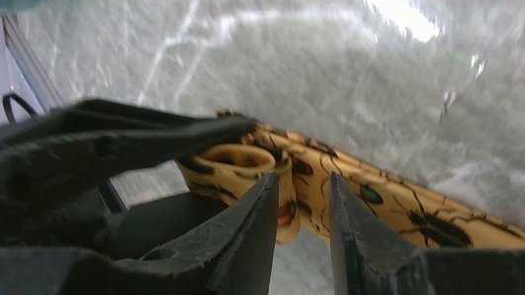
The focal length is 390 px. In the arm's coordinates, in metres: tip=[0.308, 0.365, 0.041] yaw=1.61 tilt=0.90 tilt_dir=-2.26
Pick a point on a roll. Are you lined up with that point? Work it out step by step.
Roll: pixel (229, 164)
Where the gripper would land if lowered vertically: (327, 171)
Gap right in the picture ≈ -0.043 m
Gap up in the picture ≈ -0.004 m
Picture right, in the arm's axes = (cos(yaw), sin(yaw)) = (cos(1.61), sin(1.61)) = (-0.039, 0.999)
Picture up, in the arm's axes = (-sin(yaw), cos(yaw)) = (-0.999, -0.039)
Move = gap right × picture right + gap up × picture up = -0.043 × (-0.039, 0.999) + (-0.004) × (-0.999, -0.039) = (0.006, -0.043) m
New position = tip + move = (0.308, 0.365) + (0.006, -0.043) = (0.314, 0.322) m
Distance to move = √(0.006² + (-0.043)²) = 0.043 m
Lined up (within 0.02 m)? 0.043 ≥ 0.02, so no
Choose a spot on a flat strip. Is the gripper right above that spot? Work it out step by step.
Flat strip: pixel (427, 221)
Where the gripper would land if lowered vertically: (327, 171)
Gap right in the picture ≈ 0.045 m
Gap up in the picture ≈ -0.005 m
Picture right, in the arm's axes = (cos(yaw), sin(yaw)) = (cos(1.61), sin(1.61)) = (-0.039, 0.999)
Picture up, in the arm's axes = (-sin(yaw), cos(yaw)) = (-0.999, -0.039)
Move = gap right × picture right + gap up × picture up = 0.045 × (-0.039, 0.999) + (-0.005) × (-0.999, -0.039) = (0.003, 0.045) m
New position = tip + move = (0.308, 0.365) + (0.003, 0.045) = (0.311, 0.410) m
Distance to move = √(0.003² + 0.045²) = 0.045 m
Lined up (within 0.02 m)? 0.045 ≥ 0.02, so no
